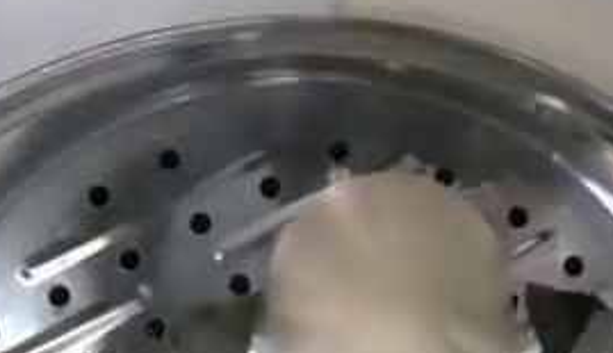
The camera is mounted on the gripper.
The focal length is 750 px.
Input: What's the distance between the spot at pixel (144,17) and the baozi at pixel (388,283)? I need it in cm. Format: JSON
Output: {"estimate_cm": 23.3}
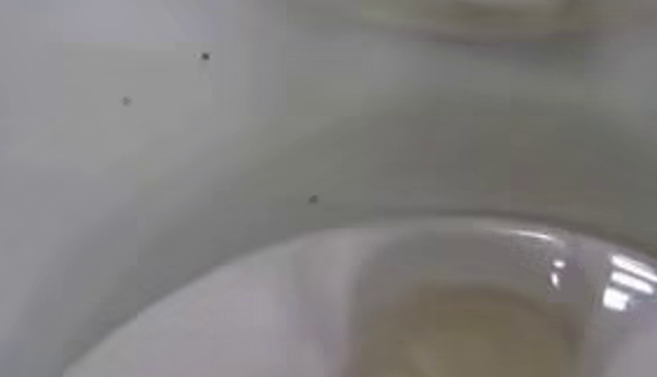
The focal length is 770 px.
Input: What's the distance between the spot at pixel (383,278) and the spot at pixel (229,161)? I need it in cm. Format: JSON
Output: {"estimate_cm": 6.9}
